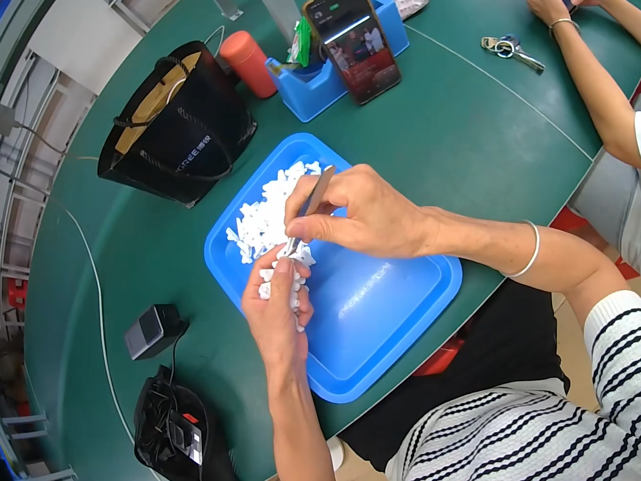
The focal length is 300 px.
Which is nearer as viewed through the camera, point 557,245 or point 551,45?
point 557,245

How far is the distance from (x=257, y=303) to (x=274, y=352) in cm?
5.1

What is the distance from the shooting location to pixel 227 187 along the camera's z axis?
449mm

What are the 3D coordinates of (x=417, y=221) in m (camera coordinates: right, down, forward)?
(0.079, -0.015, 0.230)

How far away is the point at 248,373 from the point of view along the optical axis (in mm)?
392

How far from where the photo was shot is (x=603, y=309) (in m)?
0.178

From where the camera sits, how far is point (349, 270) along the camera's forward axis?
0.347 metres

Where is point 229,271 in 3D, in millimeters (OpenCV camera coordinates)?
(-126, 42, 389)

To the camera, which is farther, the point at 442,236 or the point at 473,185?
the point at 473,185

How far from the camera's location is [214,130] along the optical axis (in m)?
0.366

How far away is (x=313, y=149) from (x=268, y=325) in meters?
0.221

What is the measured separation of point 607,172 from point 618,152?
0.211 meters

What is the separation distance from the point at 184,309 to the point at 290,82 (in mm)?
372

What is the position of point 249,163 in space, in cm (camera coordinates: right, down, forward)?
(-11.3, -11.4, 43.6)

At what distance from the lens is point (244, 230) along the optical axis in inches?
15.59

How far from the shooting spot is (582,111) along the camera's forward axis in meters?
0.260

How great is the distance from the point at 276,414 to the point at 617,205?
0.667m

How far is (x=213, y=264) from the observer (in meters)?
0.393

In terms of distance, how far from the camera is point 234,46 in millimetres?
326

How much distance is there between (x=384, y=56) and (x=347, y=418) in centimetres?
46.5
